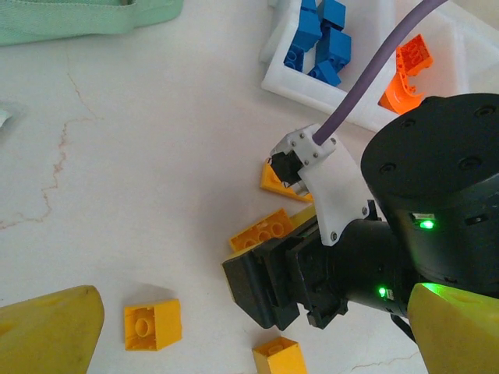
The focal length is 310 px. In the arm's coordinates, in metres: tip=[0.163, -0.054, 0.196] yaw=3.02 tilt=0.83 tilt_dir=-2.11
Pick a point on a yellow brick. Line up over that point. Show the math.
Yellow brick: at (153, 325)
Spot straight below the gripper: (164, 288)
Offset right in the picture ≈ -0.010 m
Offset up in the picture ≈ -0.026 m
Picture right, in the arm's axes = (cos(yaw), sin(yaw)) = (cos(3.02), sin(3.02)) = (-0.993, 0.121)
Picture up, in the arm's axes = (-sin(yaw), cos(yaw)) = (-0.121, -0.993)
Move = offset right × picture right + offset up × picture up = -0.010 × (-0.993, 0.121) + (-0.026) × (-0.121, -0.993) = (0.013, 0.025) m
Target = tip + move = (0.163, -0.054) + (0.013, 0.025) = (0.176, -0.029) m
Length of the move = √(0.013² + 0.025²) = 0.028 m
Lined up before moving (within 0.02 m)? 0.028 ≥ 0.02, so no
